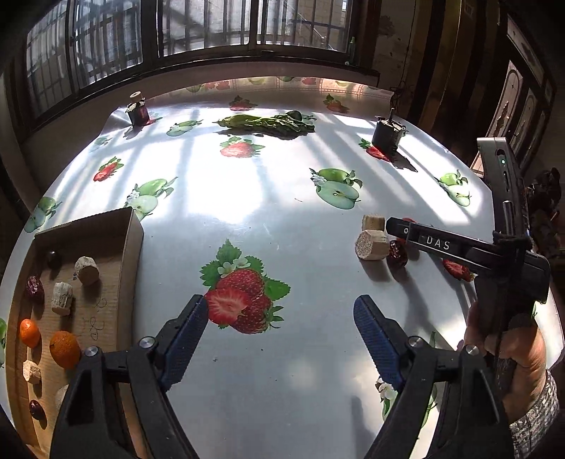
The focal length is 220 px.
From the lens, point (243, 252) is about 21 centimeters away.
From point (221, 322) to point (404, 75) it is 161 centimeters.
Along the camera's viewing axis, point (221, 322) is 16 centimeters out.
